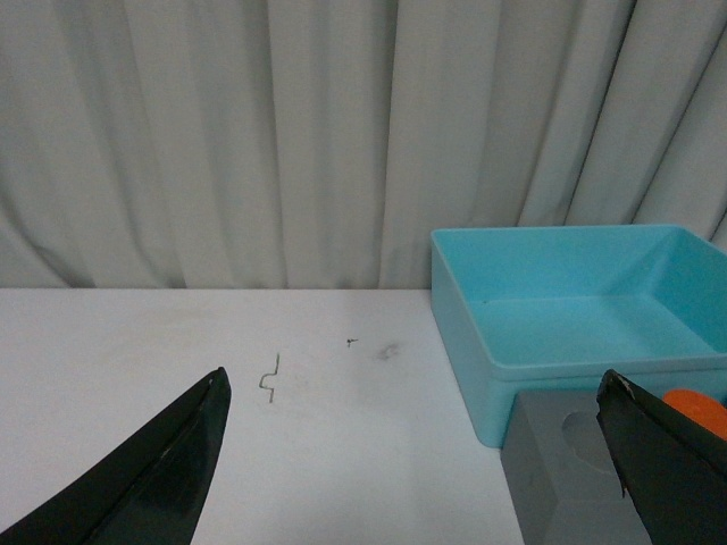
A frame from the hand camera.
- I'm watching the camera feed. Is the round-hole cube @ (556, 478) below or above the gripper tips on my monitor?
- Below.
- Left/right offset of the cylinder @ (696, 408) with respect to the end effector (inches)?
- 9 inches to the right.
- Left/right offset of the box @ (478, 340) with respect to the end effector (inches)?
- 3 inches to the right.
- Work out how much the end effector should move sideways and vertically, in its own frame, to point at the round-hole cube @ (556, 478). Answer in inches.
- 4 inches to the right; 7 inches down.
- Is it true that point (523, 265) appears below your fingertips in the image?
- No.
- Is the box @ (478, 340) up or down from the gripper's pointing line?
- Down.
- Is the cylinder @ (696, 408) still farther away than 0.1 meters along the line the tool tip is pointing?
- Yes.
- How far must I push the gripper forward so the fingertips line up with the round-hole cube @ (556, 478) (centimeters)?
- 10 centimeters.
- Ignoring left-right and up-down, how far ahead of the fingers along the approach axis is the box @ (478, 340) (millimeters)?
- 213 millimeters.
